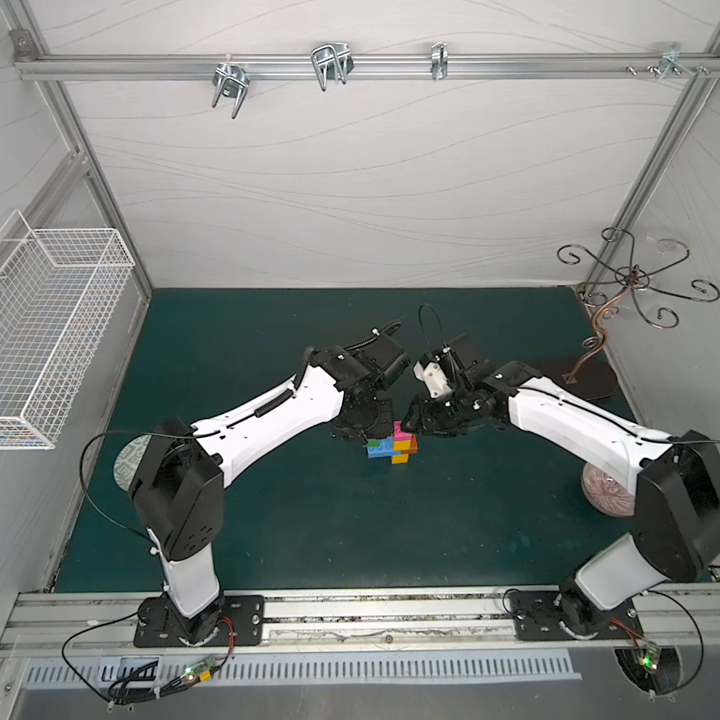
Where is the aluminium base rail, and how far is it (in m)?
(51, 616), 0.783 m
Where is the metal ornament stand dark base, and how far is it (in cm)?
(590, 371), 101.9 cm
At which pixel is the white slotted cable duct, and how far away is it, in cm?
(41, 670), 71.1 cm
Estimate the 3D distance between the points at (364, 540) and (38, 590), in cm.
58.5
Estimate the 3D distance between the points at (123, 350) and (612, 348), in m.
1.228
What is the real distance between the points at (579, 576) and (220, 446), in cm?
53.1
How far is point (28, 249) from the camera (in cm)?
76.4
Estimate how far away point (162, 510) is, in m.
0.474
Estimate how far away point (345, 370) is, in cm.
59.5
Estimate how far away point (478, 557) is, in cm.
81.7
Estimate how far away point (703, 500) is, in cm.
47.8
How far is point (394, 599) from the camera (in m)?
0.780
